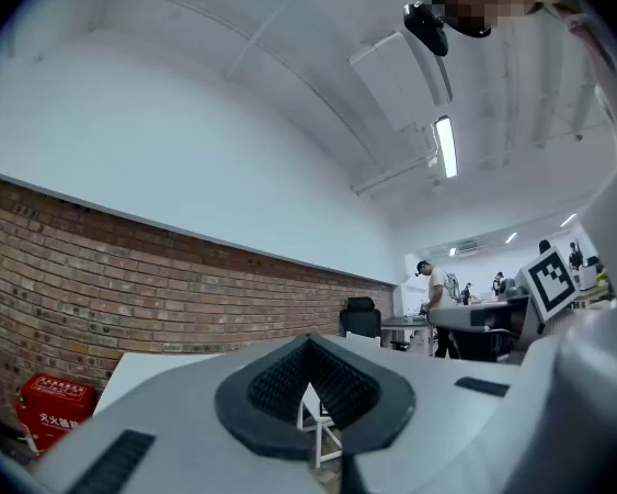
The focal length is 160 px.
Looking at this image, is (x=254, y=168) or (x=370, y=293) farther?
(x=370, y=293)

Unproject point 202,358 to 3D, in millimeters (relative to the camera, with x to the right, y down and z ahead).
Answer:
(-571, 603, 696)

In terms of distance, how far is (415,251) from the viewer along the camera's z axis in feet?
10.258

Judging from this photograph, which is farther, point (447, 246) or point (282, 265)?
point (447, 246)

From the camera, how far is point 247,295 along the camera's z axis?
3.483 ft

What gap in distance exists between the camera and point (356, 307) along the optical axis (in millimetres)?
1757

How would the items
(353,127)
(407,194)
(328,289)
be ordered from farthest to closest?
1. (407,194)
2. (353,127)
3. (328,289)

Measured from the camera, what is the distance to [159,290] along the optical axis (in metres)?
0.686

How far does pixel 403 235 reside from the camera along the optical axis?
339.2 cm

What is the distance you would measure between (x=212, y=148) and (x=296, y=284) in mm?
1240

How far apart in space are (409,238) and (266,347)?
12.772 ft

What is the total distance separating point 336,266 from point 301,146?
1.413 meters

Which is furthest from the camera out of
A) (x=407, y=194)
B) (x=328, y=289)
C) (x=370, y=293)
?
(x=407, y=194)

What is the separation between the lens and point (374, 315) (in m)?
1.737

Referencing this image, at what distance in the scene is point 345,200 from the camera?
2193mm

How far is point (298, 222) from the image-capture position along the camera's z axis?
140.8 cm

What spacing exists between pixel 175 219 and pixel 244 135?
919 millimetres

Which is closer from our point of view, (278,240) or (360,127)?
(278,240)

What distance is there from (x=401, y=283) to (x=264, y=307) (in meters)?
3.057

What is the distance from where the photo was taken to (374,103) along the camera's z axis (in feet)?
5.214

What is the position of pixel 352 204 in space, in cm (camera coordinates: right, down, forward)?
(63.6, -61.2, 232.1)

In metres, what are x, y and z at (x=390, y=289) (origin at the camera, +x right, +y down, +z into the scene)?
(1.671, 0.854, 3.117)

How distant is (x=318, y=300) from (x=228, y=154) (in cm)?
145.4
